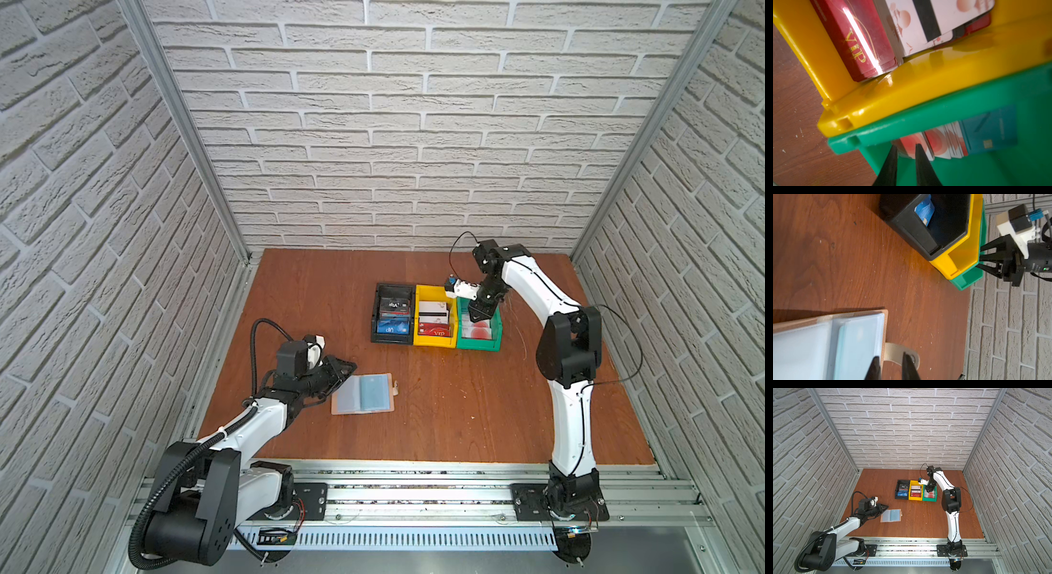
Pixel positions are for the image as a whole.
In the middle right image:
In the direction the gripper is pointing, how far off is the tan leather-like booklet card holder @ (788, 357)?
16mm

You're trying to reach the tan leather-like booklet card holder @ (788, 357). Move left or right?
Left

